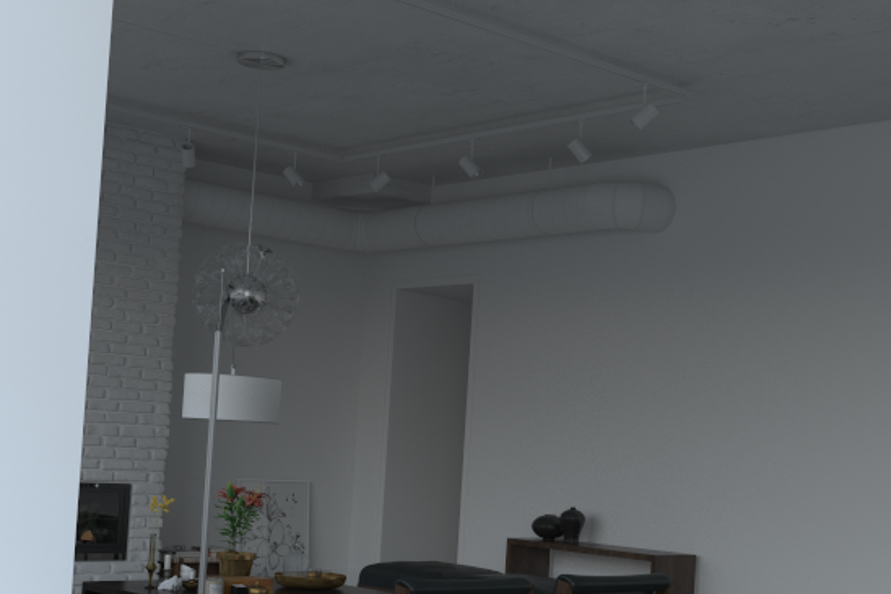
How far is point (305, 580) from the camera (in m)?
7.779
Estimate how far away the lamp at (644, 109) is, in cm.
747.4
